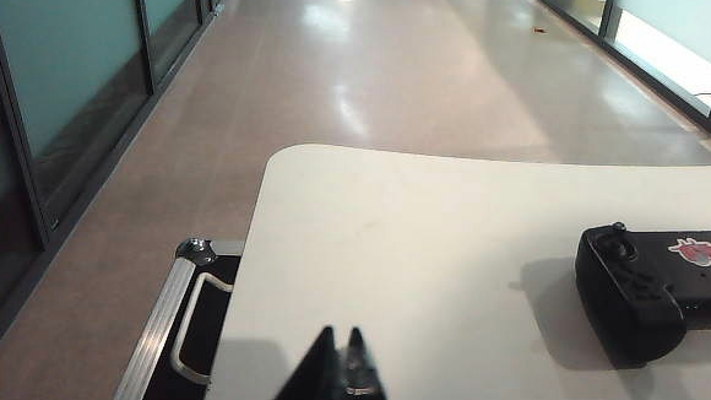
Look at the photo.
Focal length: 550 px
The remote control at (677, 287) sideways from the fingers: how far? I need it in cm.
Right: 21.5 cm
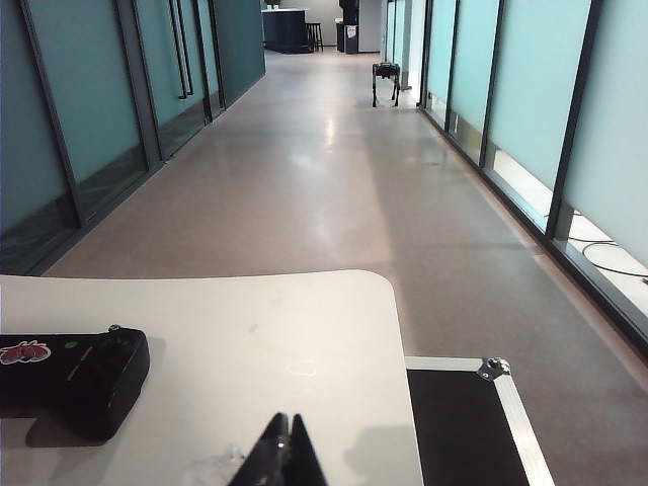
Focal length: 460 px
The remote control at (76, 378) sideways from the fingers: how far? I need it in cm.
Left: 21.6 cm
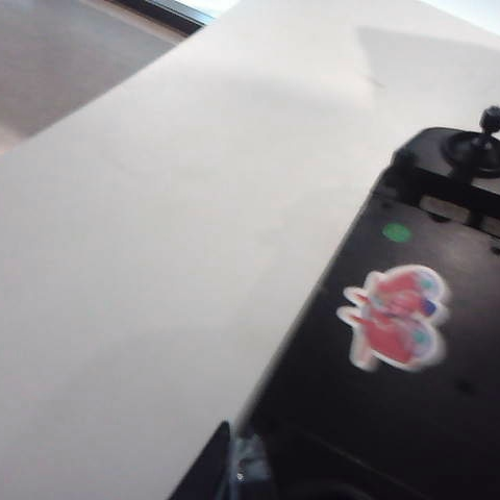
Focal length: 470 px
The red sticker at (395, 316) sideways from the fingers: how far? I need it in cm.
Right: 4.8 cm
